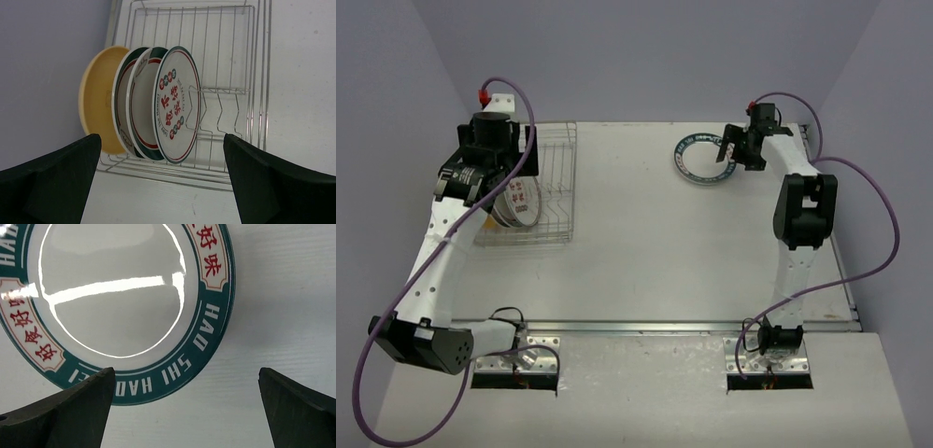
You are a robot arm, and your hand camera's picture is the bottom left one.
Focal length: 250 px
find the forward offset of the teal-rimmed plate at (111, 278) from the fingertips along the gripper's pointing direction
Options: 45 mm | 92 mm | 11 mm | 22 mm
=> 92 mm
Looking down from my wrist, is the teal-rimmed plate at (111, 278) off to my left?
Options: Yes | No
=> Yes
